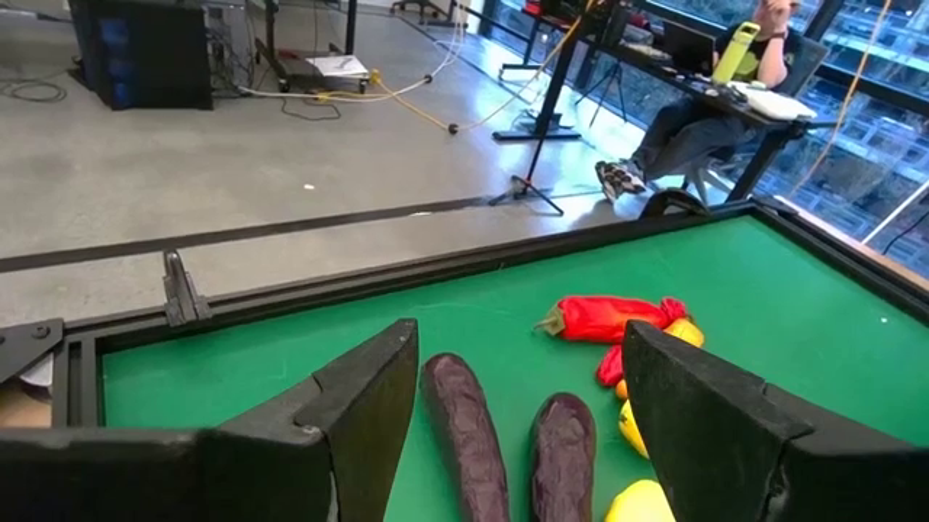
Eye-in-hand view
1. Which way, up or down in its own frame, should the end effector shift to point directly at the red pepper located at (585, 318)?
down
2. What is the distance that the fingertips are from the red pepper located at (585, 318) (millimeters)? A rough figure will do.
301
